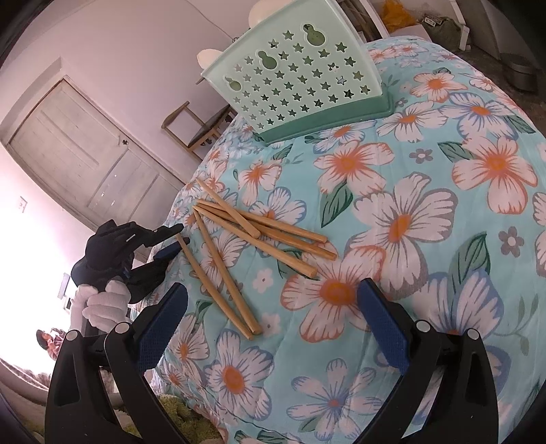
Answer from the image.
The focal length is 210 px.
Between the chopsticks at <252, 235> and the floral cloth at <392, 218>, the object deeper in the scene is the chopsticks.
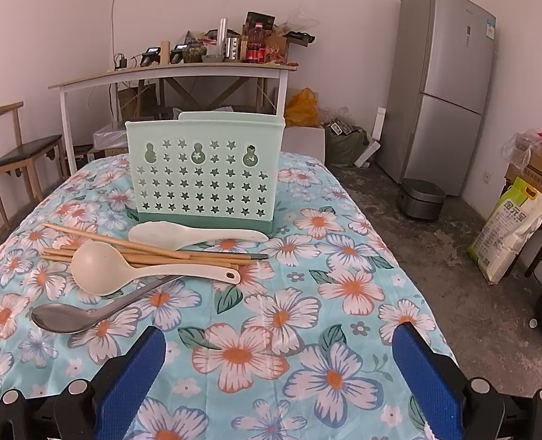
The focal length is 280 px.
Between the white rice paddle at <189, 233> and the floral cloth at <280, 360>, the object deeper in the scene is the white rice paddle.
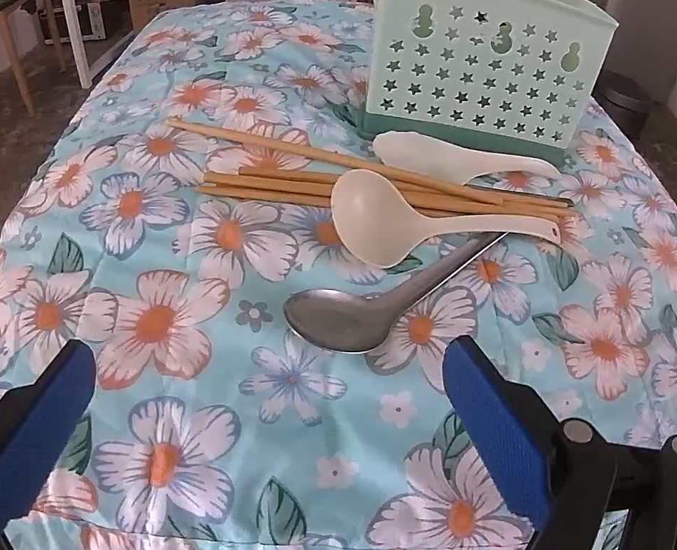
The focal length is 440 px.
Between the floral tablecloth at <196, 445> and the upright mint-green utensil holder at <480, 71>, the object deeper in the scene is the upright mint-green utensil holder.
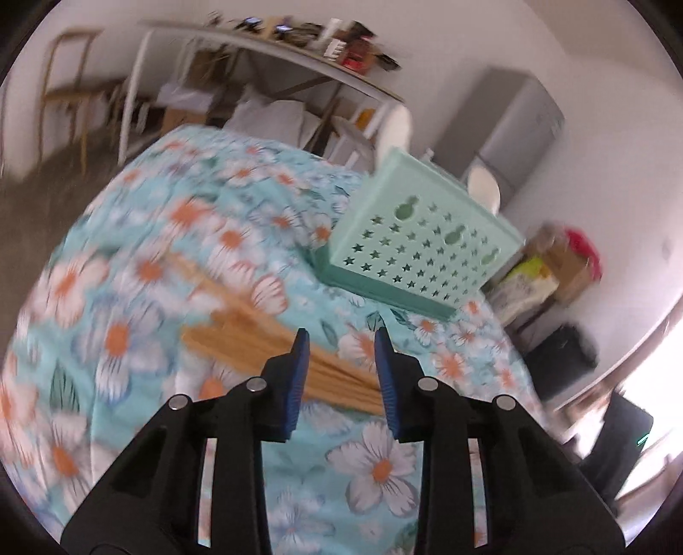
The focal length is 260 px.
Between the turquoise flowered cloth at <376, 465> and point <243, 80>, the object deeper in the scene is point <243, 80>.
